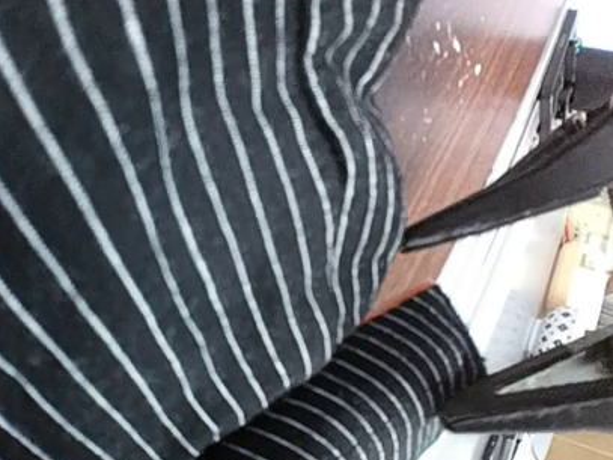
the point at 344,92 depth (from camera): 0.091 meters
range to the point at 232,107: 0.074 meters
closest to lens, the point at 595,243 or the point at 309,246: the point at 309,246
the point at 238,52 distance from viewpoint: 0.071 meters
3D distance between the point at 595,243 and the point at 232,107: 0.836 meters
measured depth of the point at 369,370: 0.109 meters
